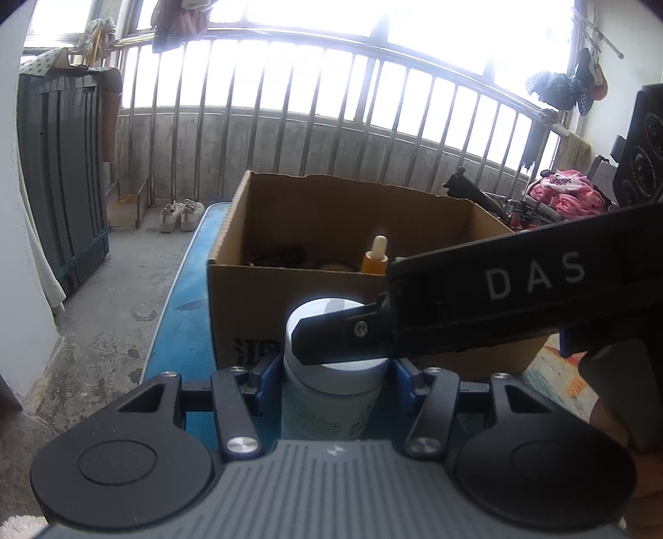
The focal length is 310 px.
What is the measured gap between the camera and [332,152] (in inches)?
65.44

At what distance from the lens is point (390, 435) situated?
0.215m

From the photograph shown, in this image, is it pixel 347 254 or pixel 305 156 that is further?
pixel 305 156

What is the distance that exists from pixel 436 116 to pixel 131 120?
1.865 meters

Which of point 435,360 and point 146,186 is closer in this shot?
point 435,360

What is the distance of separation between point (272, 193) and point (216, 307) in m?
0.223

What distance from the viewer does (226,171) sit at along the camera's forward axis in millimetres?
1736

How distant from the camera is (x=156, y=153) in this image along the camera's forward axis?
1620 mm

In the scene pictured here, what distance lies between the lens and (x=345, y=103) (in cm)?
149.6

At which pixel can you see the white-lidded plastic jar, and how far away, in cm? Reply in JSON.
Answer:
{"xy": [331, 373], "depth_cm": 10.6}

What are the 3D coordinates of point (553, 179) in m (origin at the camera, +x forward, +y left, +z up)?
(1.058, -0.975, 0.444)

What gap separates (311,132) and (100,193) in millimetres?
1148

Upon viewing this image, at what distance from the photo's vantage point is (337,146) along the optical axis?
5.357ft

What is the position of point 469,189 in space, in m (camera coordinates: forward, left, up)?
(1.117, -0.545, 0.362)

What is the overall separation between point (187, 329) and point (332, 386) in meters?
0.212

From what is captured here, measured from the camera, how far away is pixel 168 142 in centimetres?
158.8

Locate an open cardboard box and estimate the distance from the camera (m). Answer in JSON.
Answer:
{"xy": [289, 290], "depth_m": 0.185}

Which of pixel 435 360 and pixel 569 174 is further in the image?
pixel 569 174

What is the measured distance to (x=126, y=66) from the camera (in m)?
1.288
